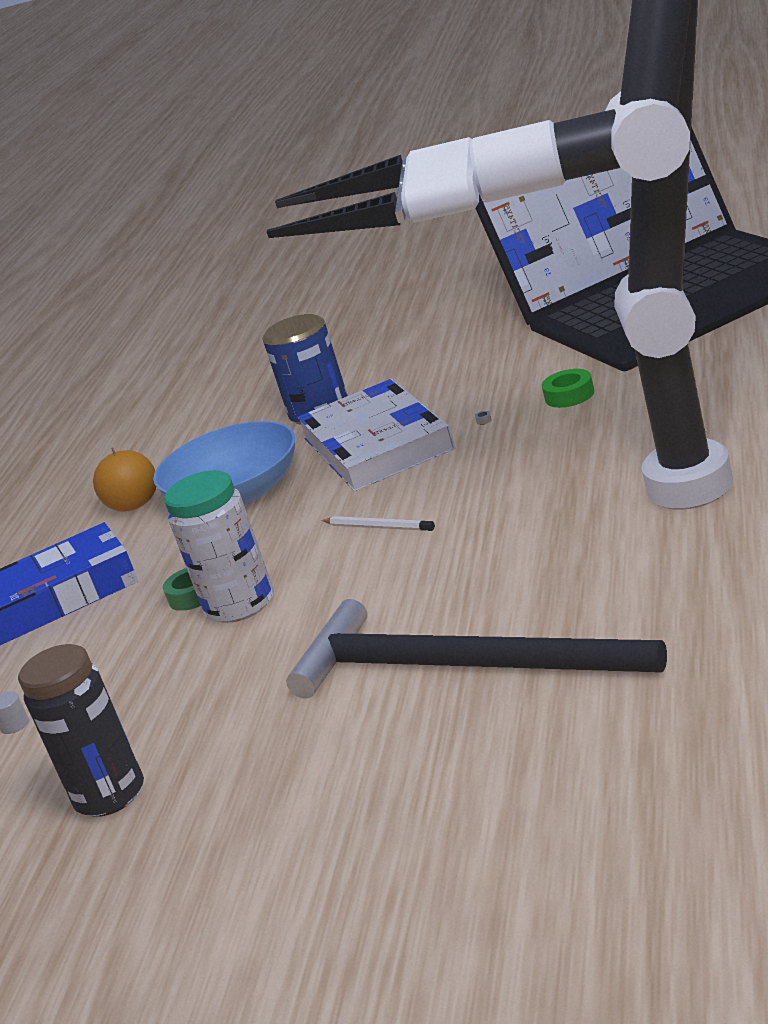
Prompt: Which one is farther, camera-wise: the bowl at <234, 457> or the hammer at <462, 651>?
Response: Between the bowl at <234, 457> and the hammer at <462, 651>, the more distant from the lens is the bowl.

Prompt: Which sits in front relative to the camera, the spot at <536, 309> or the cylinder at <12, 713>?
Response: Checking the spot at <536, 309> against the cylinder at <12, 713>, the one with less depth is the cylinder at <12, 713>.

Prompt: camera to the spot at <329, 380> longer than camera to the spot at <6, 112>?
Response: nope

Prompt: Does the camera see the spot at <465, 214> from a shorter distance than the spot at <673, 141>?
Response: nope

